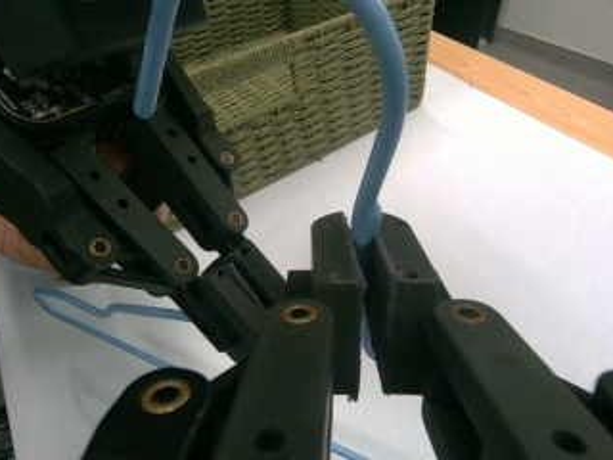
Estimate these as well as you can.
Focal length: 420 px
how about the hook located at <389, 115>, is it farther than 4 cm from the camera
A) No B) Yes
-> B
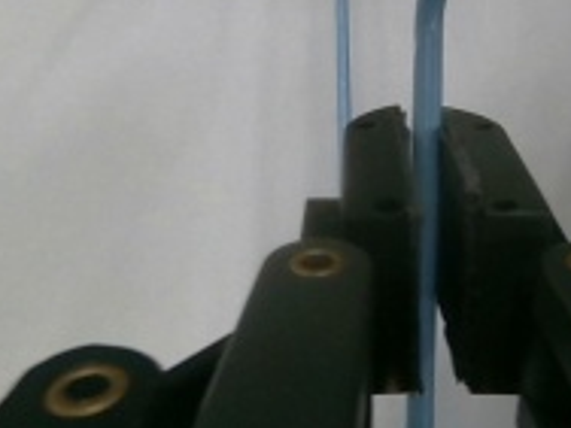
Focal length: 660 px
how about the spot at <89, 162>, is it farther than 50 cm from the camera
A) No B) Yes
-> A
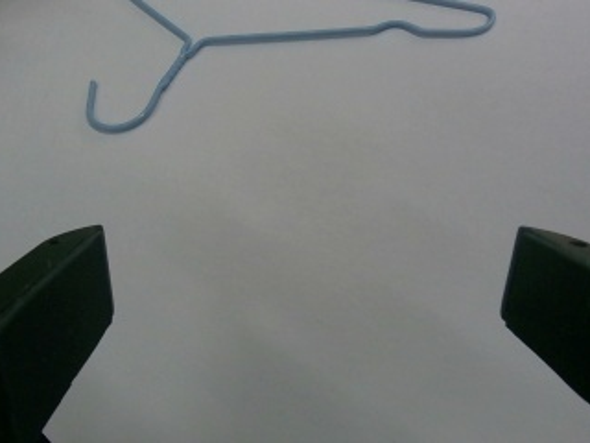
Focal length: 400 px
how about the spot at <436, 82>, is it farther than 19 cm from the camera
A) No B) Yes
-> B
